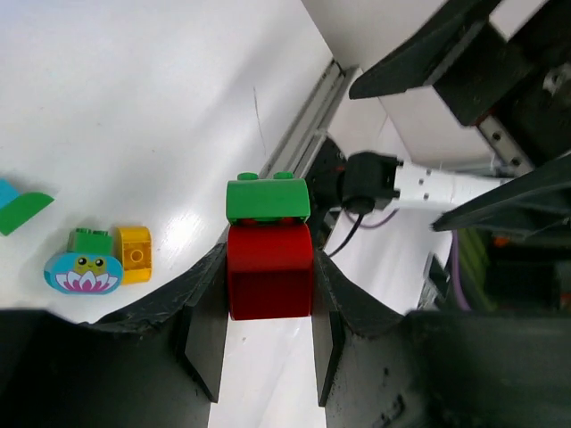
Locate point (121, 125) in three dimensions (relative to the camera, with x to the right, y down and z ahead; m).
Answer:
(-0.181, -0.102, 0.385)

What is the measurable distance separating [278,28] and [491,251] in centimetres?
429.7

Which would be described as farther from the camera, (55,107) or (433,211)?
(433,211)

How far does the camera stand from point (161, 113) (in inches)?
16.50

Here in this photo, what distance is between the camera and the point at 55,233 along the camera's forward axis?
1.109 ft

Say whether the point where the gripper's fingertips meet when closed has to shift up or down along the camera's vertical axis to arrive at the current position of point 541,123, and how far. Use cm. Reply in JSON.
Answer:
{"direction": "up", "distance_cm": 7.2}

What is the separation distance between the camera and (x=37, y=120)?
330 millimetres

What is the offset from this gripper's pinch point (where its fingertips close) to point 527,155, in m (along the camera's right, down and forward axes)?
(0.155, -0.055, 0.064)

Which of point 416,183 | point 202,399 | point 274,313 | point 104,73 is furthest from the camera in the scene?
point 416,183

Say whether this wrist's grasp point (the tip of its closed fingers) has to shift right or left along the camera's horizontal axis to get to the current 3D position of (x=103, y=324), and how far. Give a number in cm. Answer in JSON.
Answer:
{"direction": "left", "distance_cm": 3.0}

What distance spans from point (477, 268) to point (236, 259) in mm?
4181

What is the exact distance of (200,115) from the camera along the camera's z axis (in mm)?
457

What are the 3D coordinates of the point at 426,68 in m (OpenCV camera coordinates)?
(0.088, -0.093, 0.217)

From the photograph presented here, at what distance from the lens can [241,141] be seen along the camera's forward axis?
0.503 metres

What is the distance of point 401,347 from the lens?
43mm

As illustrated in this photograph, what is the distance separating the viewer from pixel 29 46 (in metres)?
0.329

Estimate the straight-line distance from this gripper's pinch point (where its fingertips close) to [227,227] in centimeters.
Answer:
34.0

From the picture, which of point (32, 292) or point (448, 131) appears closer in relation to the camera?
point (32, 292)

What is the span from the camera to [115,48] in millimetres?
384

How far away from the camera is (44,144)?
33.3 centimetres

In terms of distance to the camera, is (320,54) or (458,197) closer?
(458,197)

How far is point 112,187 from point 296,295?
0.315 metres

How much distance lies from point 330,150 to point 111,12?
1.261 ft

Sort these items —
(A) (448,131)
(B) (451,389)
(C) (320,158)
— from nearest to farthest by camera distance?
1. (B) (451,389)
2. (C) (320,158)
3. (A) (448,131)

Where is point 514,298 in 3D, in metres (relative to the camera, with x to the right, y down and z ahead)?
(2.427, 0.860, 3.678)

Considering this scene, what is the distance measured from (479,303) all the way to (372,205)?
3.890m

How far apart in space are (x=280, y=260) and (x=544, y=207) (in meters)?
0.146
